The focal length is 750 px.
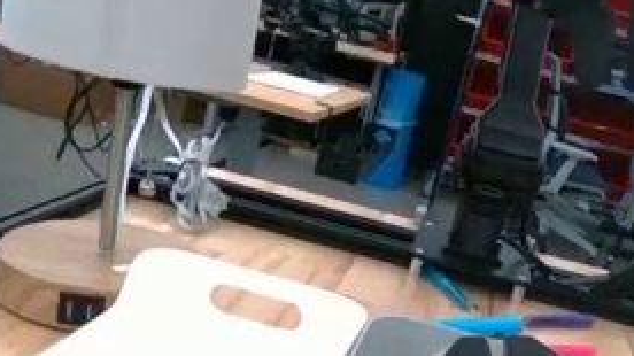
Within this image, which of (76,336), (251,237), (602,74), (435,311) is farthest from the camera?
(251,237)

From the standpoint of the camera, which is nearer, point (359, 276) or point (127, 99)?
point (127, 99)

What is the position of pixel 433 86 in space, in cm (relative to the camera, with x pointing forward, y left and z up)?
(358.9, -56.6, 43.9)

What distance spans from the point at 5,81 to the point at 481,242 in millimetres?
3539

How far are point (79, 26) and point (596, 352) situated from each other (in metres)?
0.486

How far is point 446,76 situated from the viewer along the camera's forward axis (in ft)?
11.716

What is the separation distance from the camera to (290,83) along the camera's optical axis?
7.139ft

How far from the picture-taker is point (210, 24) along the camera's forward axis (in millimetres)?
486

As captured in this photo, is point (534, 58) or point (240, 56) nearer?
point (240, 56)

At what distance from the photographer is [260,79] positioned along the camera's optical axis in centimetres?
216.8

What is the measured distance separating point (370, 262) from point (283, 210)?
0.118 m

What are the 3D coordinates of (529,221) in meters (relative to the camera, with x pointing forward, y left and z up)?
(0.744, -0.219, -0.044)

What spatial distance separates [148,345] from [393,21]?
327.9 centimetres

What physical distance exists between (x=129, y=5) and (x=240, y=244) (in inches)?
12.45

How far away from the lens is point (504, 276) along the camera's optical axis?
28.59 inches

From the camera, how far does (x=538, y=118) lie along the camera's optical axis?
71.5 centimetres

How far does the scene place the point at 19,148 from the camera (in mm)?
3418

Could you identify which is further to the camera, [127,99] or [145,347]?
[127,99]

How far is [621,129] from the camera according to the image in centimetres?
335.5

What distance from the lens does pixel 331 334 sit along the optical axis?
0.418m

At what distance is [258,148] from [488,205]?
279.4cm

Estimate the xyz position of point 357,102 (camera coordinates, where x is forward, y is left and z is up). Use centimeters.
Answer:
(217.1, -12.3, 21.5)

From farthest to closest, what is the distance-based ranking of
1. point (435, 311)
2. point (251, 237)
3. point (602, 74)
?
point (251, 237)
point (435, 311)
point (602, 74)
